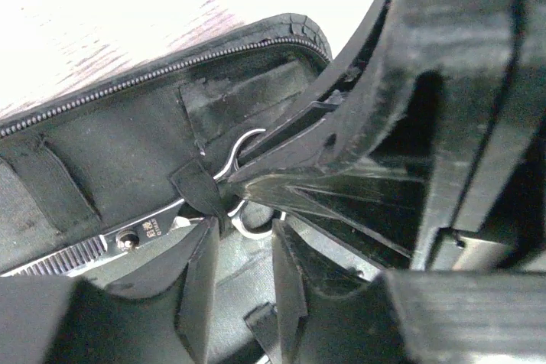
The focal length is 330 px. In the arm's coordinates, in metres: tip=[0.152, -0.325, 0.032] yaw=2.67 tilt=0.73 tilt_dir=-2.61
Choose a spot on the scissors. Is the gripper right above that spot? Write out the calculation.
Scissors: pixel (107, 246)
Where the gripper would land: (232, 216)
Offset right in the image ~ -0.057 m
Offset up in the image ~ -0.003 m
Image right, in the arm's axes = (cos(yaw), sin(yaw)) = (cos(2.67), sin(2.67)) = (-0.891, 0.454)
Image up, in the arm's axes = (-sin(yaw), cos(yaw)) = (-0.454, -0.891)
Move = offset right * image right + offset up * image up = -0.057 * (-0.891, 0.454) + (-0.003) * (-0.454, -0.891) = (0.052, -0.023) m
New position = tip + move = (0.152, -0.325) + (0.052, -0.023) = (0.204, -0.348) m
Distance to move = sqrt(0.052**2 + (-0.023)**2) = 0.057 m
Lined up (within 0.02 m)? 0.057 >= 0.02, so no
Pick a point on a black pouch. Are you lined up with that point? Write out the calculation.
Black pouch: pixel (50, 175)
Where the gripper would land: (232, 216)
Offset right in the image ~ -0.074 m
Offset up in the image ~ 0.026 m
Image right, in the arm's axes = (cos(yaw), sin(yaw)) = (cos(2.67), sin(2.67)) = (-0.891, 0.454)
Image up, in the arm's axes = (-sin(yaw), cos(yaw)) = (-0.454, -0.891)
Move = offset right * image right + offset up * image up = -0.074 * (-0.891, 0.454) + 0.026 * (-0.454, -0.891) = (0.054, -0.057) m
New position = tip + move = (0.152, -0.325) + (0.054, -0.057) = (0.206, -0.382) m
Distance to move = sqrt(0.054**2 + (-0.057)**2) = 0.079 m
Lined up (within 0.02 m)? 0.079 >= 0.02, so no
